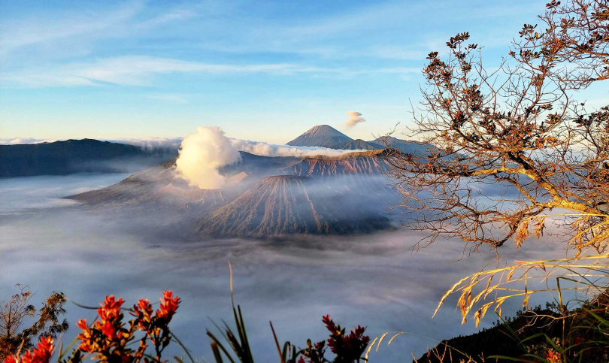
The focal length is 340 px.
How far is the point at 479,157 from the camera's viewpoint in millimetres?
6227

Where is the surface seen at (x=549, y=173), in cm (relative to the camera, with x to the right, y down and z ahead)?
(387, -13, 531)

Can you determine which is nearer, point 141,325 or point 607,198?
point 141,325

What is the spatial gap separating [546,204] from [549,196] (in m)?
1.36

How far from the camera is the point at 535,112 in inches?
235

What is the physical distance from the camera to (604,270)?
2070mm

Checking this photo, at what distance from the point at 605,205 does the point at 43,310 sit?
27.6 m

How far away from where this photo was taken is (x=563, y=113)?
5.62m

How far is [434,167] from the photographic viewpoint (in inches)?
261

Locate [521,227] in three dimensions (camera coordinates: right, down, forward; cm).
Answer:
(387, 82, 598)

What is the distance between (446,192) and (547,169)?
5.68 ft

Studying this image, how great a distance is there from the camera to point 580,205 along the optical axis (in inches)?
193

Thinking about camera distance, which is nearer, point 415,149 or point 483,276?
point 483,276

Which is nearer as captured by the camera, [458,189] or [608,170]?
[608,170]

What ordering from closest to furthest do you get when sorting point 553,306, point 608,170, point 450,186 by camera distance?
point 608,170, point 450,186, point 553,306

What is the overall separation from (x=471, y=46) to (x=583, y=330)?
16.1 ft

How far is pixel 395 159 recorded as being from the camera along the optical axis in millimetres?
7812

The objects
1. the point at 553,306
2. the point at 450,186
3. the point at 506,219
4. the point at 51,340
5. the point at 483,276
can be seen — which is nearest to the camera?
the point at 51,340

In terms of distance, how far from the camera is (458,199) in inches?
265

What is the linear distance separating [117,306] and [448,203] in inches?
257

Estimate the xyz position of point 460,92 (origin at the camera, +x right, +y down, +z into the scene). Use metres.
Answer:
(2.91, -1.66, 6.27)

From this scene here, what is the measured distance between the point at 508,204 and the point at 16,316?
24899 mm

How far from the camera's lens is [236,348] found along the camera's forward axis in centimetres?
101
